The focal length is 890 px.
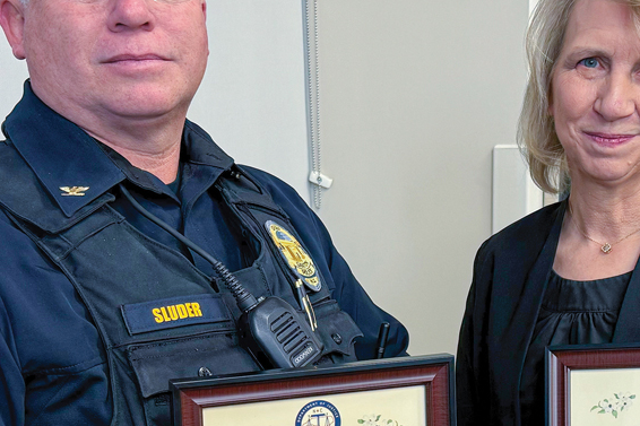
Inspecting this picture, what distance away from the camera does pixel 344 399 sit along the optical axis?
91cm

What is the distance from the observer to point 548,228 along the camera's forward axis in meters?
1.27

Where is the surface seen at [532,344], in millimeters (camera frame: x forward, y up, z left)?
(1151, -174, -282)

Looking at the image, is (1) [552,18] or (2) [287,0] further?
(2) [287,0]

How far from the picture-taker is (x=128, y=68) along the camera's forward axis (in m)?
1.06

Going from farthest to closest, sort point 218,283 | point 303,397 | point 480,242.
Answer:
point 480,242 > point 218,283 > point 303,397

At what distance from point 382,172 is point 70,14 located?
5.09ft

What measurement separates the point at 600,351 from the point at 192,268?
478 mm

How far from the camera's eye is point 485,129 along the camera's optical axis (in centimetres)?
239

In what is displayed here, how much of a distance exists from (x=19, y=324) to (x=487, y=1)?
1749mm

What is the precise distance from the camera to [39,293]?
94cm

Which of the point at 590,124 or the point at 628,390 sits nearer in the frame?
the point at 628,390

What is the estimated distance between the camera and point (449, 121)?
8.00 ft

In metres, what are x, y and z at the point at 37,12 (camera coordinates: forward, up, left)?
(1.08, 0.23, 0.33)

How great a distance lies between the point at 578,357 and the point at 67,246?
575 mm

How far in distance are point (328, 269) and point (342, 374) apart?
41cm

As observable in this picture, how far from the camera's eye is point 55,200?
3.28ft

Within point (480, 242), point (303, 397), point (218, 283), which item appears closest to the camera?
point (303, 397)

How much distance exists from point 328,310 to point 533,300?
28cm

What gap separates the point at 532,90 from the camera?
1.32m

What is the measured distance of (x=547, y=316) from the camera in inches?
45.7

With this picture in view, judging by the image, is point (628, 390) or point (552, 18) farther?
point (552, 18)

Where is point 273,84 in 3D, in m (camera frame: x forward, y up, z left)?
(2.41, 0.34, 0.12)
